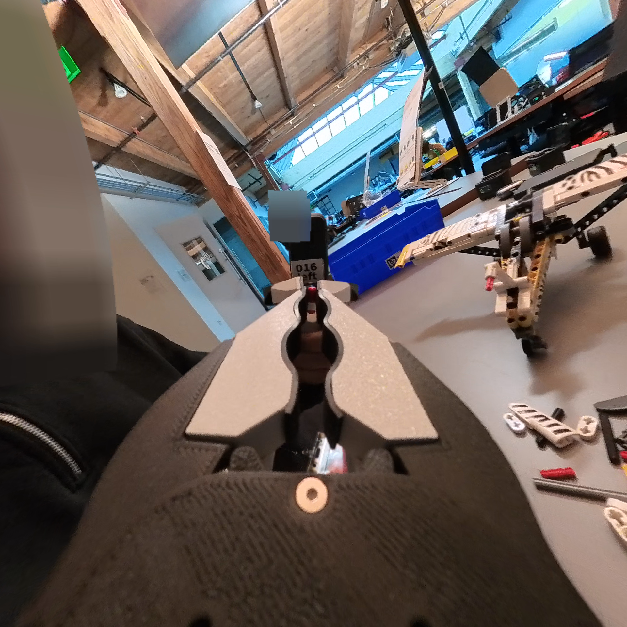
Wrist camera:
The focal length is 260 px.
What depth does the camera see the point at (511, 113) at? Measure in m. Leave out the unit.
2.27

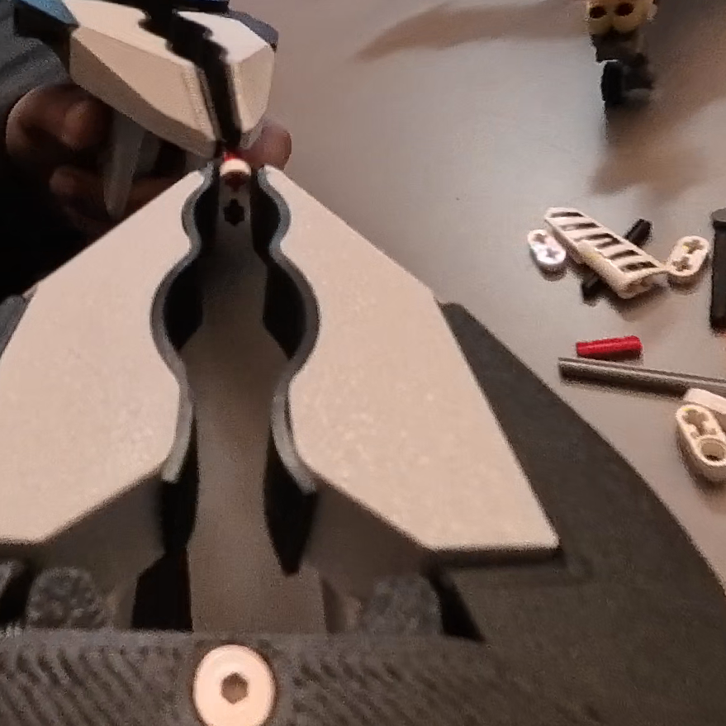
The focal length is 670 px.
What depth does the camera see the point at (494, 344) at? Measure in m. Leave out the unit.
0.09

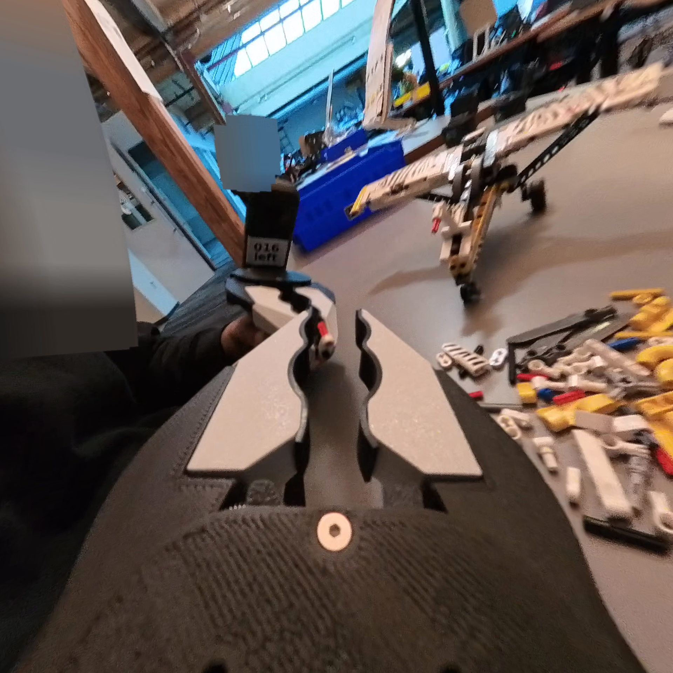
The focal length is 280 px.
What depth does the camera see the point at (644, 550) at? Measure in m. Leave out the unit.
0.11

